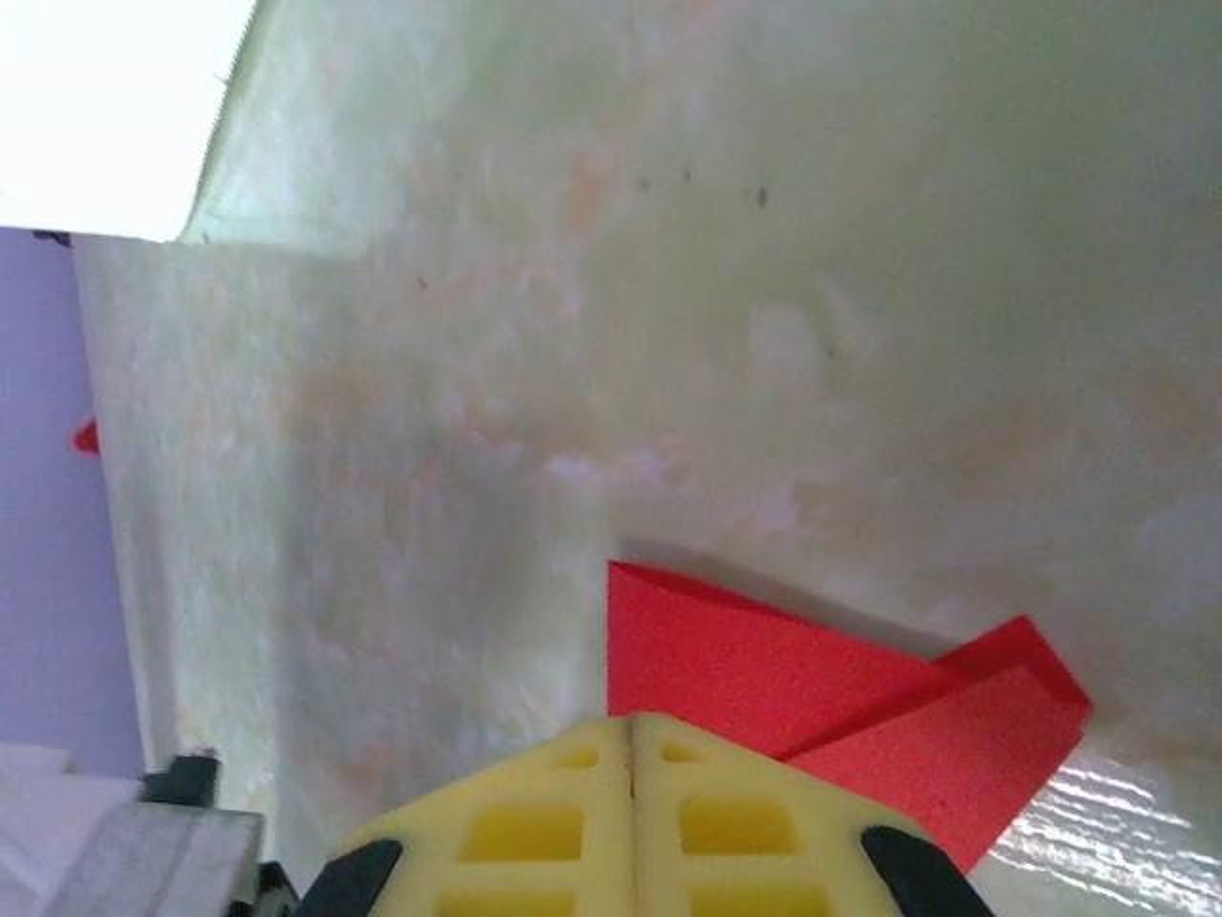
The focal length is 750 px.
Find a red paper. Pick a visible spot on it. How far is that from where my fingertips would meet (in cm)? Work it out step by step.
Where the fingertips would meet: pixel (630, 751), depth ≈ 9.3 cm
Red paper: pixel (762, 671), depth ≈ 12.9 cm
Ahead = object depth − fingertip depth = 12.9 − 9.3 = 3.6 cm
Right of the fingertips ≈ 2.4 cm
Down from the fingertips ≈ 0.0 cm
Straight-line distance = √(ahead² + right² + down²) = √(3.6² + 2.4² + 0.0²) = 4.3 cm
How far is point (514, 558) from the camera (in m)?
0.182
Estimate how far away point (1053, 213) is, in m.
0.091
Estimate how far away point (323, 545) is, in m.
0.264
